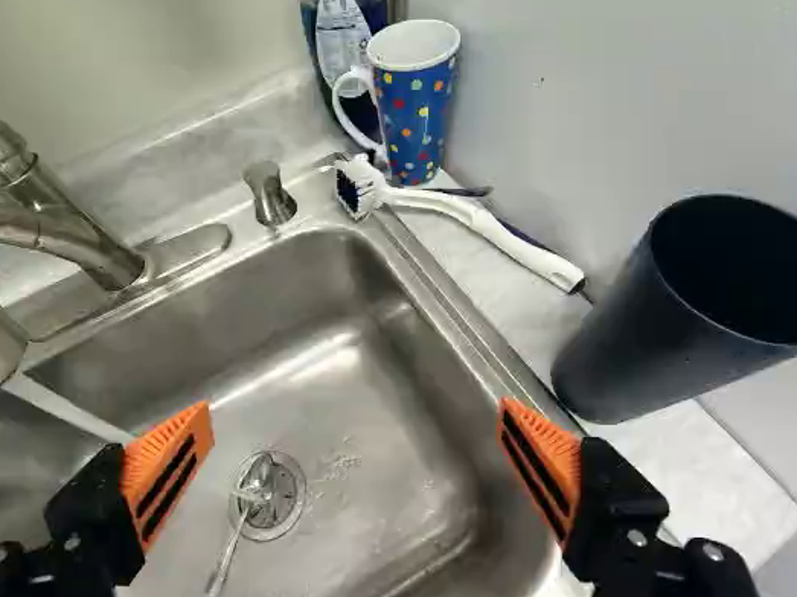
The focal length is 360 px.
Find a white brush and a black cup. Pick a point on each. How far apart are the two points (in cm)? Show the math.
White brush: at (364, 191), depth ≈ 40.0 cm
Black cup: at (713, 300), depth ≈ 21.9 cm
Gap across the image ≈ 24.6 cm
Depth gap = 40.0 − 21.9 = 18.1 cm
Total distance = √(gap across the image² + depth gap²) = √(24.6² + 18.1²) = 30.5 cm
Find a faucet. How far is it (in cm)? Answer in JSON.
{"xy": [273, 203], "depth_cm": 43.4}
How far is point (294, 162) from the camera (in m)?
0.504
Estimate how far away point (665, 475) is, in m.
0.270
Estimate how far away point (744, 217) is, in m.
0.186
